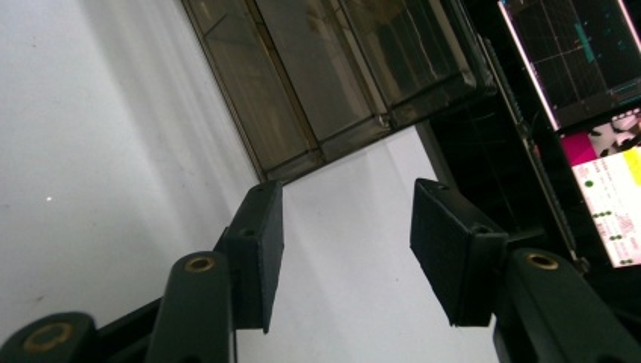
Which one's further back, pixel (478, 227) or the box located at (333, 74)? The box located at (333, 74), by depth.
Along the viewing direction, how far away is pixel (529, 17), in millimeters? Approximately 1227 millimeters.
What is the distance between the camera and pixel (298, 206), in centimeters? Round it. It's 18 centimeters away.
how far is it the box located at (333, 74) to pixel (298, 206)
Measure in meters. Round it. About 0.08 meters.
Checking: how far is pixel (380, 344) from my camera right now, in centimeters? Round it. Its depth is about 19 centimeters.
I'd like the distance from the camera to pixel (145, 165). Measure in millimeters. 118 millimeters.
